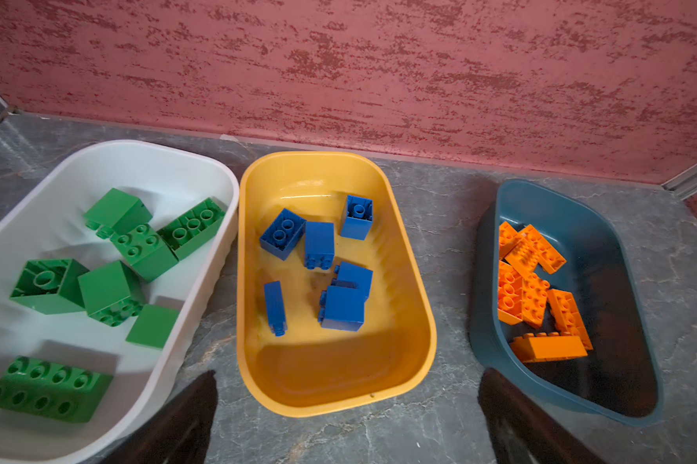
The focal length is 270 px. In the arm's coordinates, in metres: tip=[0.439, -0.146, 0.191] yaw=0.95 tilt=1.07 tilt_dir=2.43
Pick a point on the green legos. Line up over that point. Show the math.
Green legos: at (110, 292)
Spot straight below the gripper: (318, 407)
Offset right in the image ≈ -0.181 m
Offset up in the image ≈ 0.081 m
Image right, in the arm's axes = (cos(yaw), sin(yaw)) = (cos(0.95), sin(0.95)) = (0.582, 0.813)
Image up, in the arm's axes = (-sin(yaw), cos(yaw)) = (-0.813, 0.582)
Move = offset right × image right + offset up × image up = -0.181 × (0.582, 0.813) + 0.081 × (-0.813, 0.582) = (-0.171, -0.100) m
New position = tip + move = (0.439, -0.146) + (-0.171, -0.100) = (0.268, -0.246) m
Length of the move = √((-0.171)² + (-0.100)²) = 0.198 m
Lined up already (within 0.02 m)? 0.198 ≥ 0.02, so no
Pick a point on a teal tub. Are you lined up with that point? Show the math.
Teal tub: at (484, 326)
Spot straight below the gripper: (318, 407)
Offset right in the image ≈ 0.163 m
Offset up in the image ≈ 0.065 m
Image right, in the arm's axes = (cos(yaw), sin(yaw)) = (cos(0.95), sin(0.95)) = (0.582, 0.813)
Image up, in the arm's axes = (-sin(yaw), cos(yaw)) = (-0.813, 0.582)
Move = offset right × image right + offset up × image up = 0.163 × (0.582, 0.813) + 0.065 × (-0.813, 0.582) = (0.042, 0.170) m
New position = tip + move = (0.439, -0.146) + (0.042, 0.170) = (0.481, 0.024) m
Length of the move = √(0.042² + 0.170²) = 0.175 m
Lined up (within 0.02 m)? 0.175 ≥ 0.02, so no
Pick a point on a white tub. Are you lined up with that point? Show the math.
White tub: at (137, 147)
Spot straight below the gripper: (318, 407)
Offset right in the image ≈ -0.199 m
Offset up in the image ≈ 0.215 m
Image right, in the arm's axes = (cos(yaw), sin(yaw)) = (cos(0.95), sin(0.95)) = (0.582, 0.813)
Image up, in the arm's axes = (-sin(yaw), cos(yaw)) = (-0.813, 0.582)
Move = offset right × image right + offset up × image up = -0.199 × (0.582, 0.813) + 0.215 × (-0.813, 0.582) = (-0.291, -0.037) m
New position = tip + move = (0.439, -0.146) + (-0.291, -0.037) = (0.148, -0.183) m
Length of the move = √((-0.291)² + (-0.037)²) = 0.293 m
Lined up (within 0.02 m)? 0.293 ≥ 0.02, so no
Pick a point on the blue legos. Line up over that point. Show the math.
Blue legos: at (319, 245)
Spot straight below the gripper: (318, 407)
Offset right in the image ≈ -0.005 m
Offset up in the image ≈ 0.141 m
Image right, in the arm's axes = (cos(yaw), sin(yaw)) = (cos(0.95), sin(0.95)) = (0.582, 0.813)
Image up, in the arm's axes = (-sin(yaw), cos(yaw)) = (-0.813, 0.582)
Move = offset right × image right + offset up × image up = -0.005 × (0.582, 0.813) + 0.141 × (-0.813, 0.582) = (-0.118, 0.078) m
New position = tip + move = (0.439, -0.146) + (-0.118, 0.078) = (0.321, -0.068) m
Length of the move = √((-0.118)² + 0.078²) = 0.141 m
Lined up already (within 0.02 m)? 0.141 ≥ 0.02, so no
